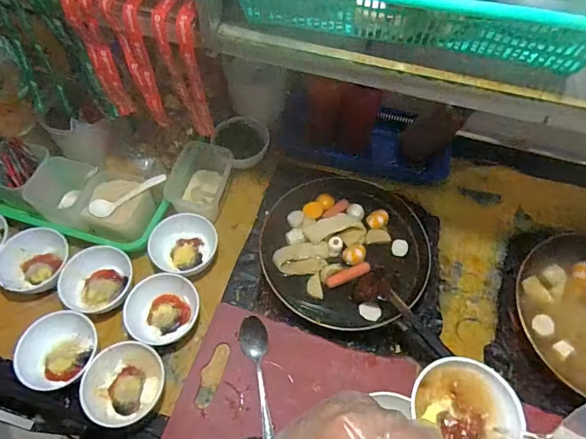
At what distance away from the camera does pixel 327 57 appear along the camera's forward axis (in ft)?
1.140

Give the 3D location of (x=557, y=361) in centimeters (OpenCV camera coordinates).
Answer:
(34.0, 18.2, 53.5)

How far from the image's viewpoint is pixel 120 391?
0.506 m

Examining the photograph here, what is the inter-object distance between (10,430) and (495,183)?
4.856 ft

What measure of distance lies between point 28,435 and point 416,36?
150.2 cm

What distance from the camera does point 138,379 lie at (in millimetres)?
514

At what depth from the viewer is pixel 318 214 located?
2.077ft

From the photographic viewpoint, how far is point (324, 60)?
34.9 centimetres

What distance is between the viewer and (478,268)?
612 mm

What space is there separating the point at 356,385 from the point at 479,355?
0.563 feet

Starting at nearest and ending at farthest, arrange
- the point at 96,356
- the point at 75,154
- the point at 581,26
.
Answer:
the point at 581,26 → the point at 96,356 → the point at 75,154

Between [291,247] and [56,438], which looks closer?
[291,247]

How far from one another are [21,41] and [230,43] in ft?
0.876

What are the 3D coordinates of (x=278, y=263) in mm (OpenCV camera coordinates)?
(-20, 63, 589)

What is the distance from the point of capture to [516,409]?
361mm

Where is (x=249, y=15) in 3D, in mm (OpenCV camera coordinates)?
(-36, -169, 345)

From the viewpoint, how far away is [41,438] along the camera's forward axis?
4.142 ft

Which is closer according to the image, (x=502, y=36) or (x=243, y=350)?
(x=502, y=36)

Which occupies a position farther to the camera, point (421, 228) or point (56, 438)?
point (56, 438)

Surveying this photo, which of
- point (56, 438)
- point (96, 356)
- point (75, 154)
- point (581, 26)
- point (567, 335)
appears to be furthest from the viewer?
point (56, 438)

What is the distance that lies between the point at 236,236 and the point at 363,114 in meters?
0.304

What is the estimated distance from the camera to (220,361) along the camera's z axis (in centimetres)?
54.6

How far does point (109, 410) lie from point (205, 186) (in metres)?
0.334
